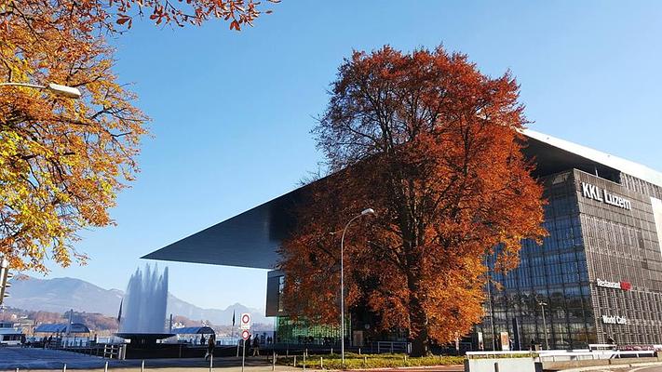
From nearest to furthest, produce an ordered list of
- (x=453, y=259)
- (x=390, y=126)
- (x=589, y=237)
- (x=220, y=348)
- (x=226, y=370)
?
1. (x=226, y=370)
2. (x=453, y=259)
3. (x=390, y=126)
4. (x=220, y=348)
5. (x=589, y=237)

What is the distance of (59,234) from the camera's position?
1220 centimetres

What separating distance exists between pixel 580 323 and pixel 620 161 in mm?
28491

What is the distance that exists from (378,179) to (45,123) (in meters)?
18.4

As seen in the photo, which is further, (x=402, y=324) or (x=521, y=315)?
(x=521, y=315)

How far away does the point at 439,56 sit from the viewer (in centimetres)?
2911

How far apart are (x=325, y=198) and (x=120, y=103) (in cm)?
1664

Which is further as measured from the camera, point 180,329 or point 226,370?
point 180,329

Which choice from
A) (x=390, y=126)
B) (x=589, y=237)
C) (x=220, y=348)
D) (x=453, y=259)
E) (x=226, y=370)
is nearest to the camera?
(x=226, y=370)

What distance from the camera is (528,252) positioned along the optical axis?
75562 mm

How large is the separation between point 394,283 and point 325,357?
18.8 ft

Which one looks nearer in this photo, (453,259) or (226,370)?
(226,370)

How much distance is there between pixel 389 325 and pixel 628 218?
218ft

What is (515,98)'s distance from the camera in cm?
2719

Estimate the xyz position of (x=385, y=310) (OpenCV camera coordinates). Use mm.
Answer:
(2976, 6850, 26062)

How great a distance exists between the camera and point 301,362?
24.2m

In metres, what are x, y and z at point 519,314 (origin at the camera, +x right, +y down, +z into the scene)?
(29.63, 20.32, 74.50)

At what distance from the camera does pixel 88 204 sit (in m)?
15.2

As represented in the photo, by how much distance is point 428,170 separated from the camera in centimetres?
2730

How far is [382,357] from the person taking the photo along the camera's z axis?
27547mm

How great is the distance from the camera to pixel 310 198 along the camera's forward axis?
35094mm

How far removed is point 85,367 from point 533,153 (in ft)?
180

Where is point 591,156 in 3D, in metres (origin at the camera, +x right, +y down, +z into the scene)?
(37.56, -4.23, 68.12)
